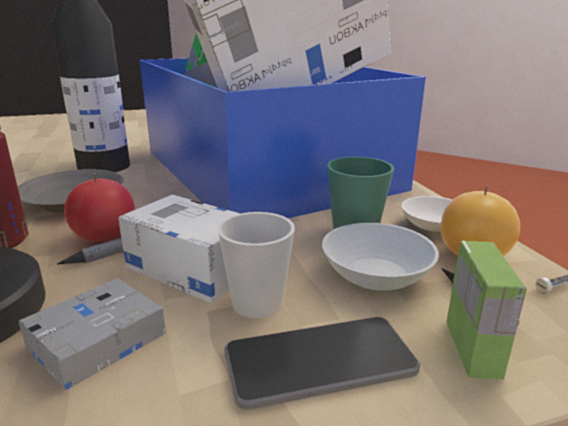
In camera coordinates, the surface at (x=490, y=304) has a depth of 32.2 centimetres.
The image puts the surface at (x=128, y=215) at a depth of 47.4 centimetres.
Looking through the camera, the phone at (x=316, y=362) is about 35.2 centimetres away.
